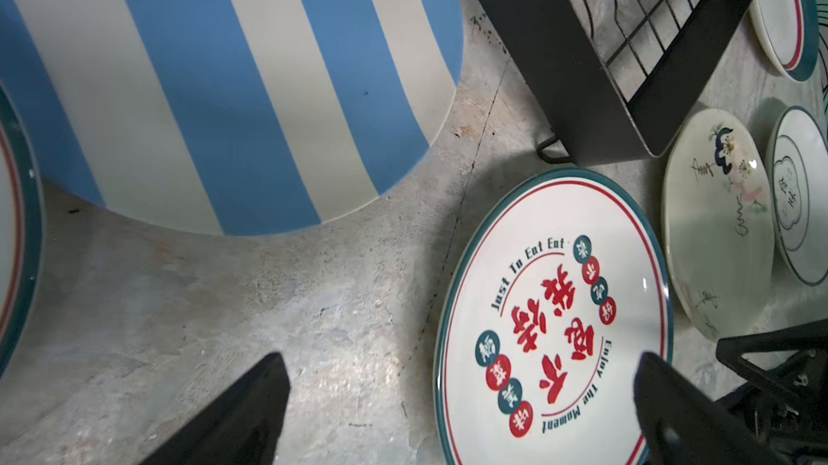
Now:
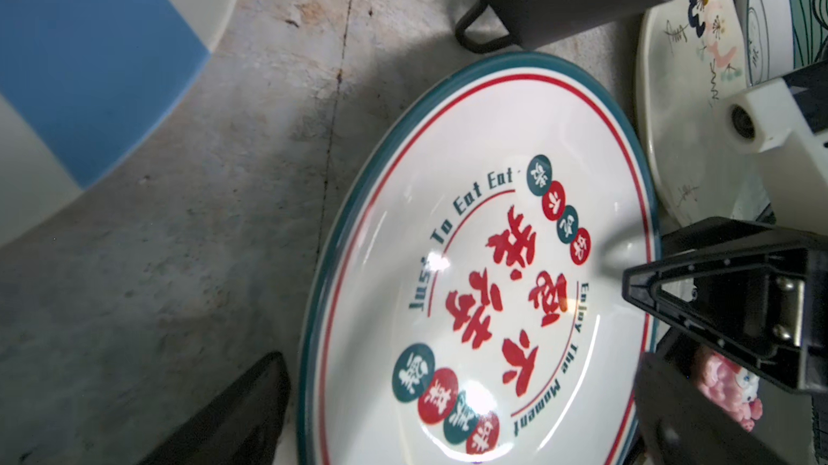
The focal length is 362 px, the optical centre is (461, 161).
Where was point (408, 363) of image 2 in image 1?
[485, 340]
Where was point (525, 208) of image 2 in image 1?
[569, 269]
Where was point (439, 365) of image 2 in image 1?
[502, 352]
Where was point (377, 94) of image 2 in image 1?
[489, 177]
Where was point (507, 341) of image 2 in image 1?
[546, 357]
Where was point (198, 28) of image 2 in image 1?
[427, 135]
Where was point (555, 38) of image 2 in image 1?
[599, 163]
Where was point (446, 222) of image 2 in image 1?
[519, 261]
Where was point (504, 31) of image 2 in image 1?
[566, 153]
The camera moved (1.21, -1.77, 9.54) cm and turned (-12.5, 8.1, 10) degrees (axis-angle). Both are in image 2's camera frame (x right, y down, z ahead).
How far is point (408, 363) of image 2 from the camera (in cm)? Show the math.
In image 1: (485, 340)
Lens distortion: small, but non-square pixels can throw off triangulation
Depth ~ 12.5 cm
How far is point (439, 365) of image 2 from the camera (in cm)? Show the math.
In image 1: (502, 352)
Lens distortion: small, but non-square pixels can throw off triangulation
Depth ~ 13.4 cm
